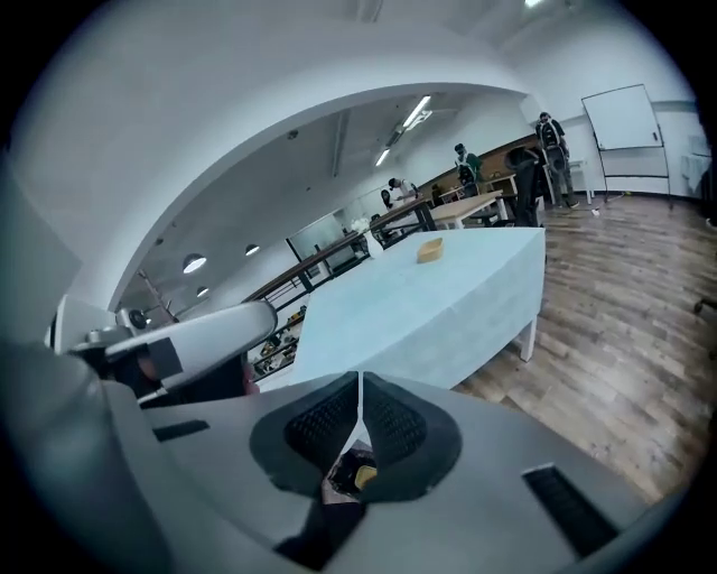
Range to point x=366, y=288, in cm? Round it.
Looks like 80 cm.

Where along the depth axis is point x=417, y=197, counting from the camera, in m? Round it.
Looks like 3.42 m.

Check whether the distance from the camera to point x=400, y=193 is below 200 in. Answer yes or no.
Yes

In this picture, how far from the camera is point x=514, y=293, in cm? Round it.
45 cm.

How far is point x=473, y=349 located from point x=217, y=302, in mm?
Best guess: 8880 mm.

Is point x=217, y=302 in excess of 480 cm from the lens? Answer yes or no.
Yes

